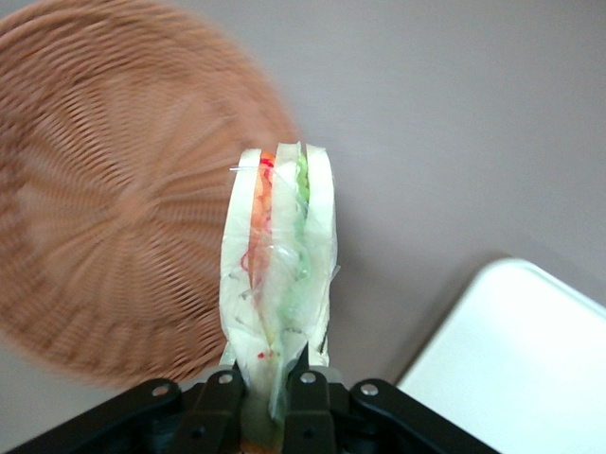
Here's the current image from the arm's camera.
Prompt: Which is farther out, the cream tray at (520,358) or pixel (267,195)?
Response: the cream tray at (520,358)

Prompt: How far from the camera would you say the sandwich at (278,255) is (millimeters)?
Response: 130 millimetres

Prompt: What's the depth to pixel (414,147) (millimeters)?
Response: 303 millimetres

Prompt: Which is farther away in this picture, pixel (279,208) or the basket at (104,218)?
Response: the basket at (104,218)

Prompt: Which one's nearer, pixel (523,272) or pixel (92,432)?
Response: pixel (92,432)

Prompt: Could you tell me how far apart the cream tray at (520,358) and the sandwich at (278,255) really are (millimeters)?
Response: 296 millimetres

Prompt: From the camera, how far is pixel (19,312) (millimeters)?
Response: 303 millimetres

Prompt: Distance of pixel (19,312) relative to the basket at (104,218) (millimeters)?
Response: 103 millimetres

